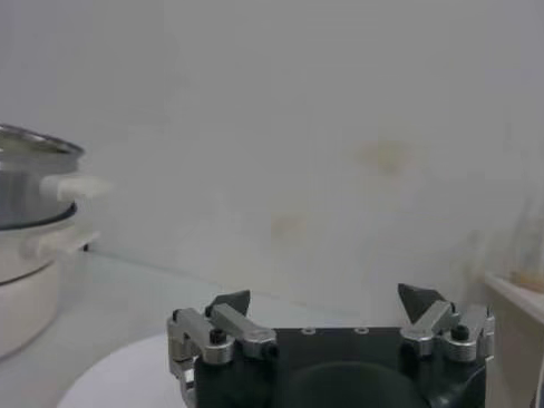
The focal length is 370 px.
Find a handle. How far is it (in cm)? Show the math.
Location: (67, 187)
Opposite edges: (40, 190), (109, 183)
Size in pixels = √((109 - 40)² + (190 - 183)²) = 69 px
True size ≈ 7.5 cm
Depth = focal length · true size / size in pixels = 370 · 7.5 / 69 = 40.2 cm
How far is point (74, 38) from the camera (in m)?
0.677
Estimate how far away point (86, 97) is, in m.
0.690
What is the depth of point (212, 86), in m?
0.673
